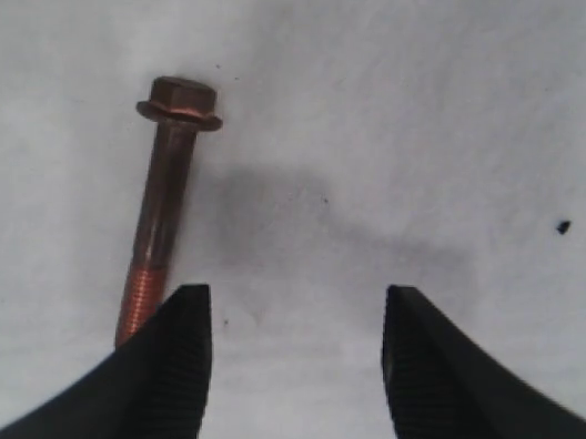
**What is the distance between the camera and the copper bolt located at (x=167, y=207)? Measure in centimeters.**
I'd say 13.7 cm.

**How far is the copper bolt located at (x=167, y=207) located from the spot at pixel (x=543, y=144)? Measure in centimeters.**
It comes to 9.7 cm.

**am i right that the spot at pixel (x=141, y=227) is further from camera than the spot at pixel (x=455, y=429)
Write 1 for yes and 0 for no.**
1

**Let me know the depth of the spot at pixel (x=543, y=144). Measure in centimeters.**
Somewhere near 14.1 cm.

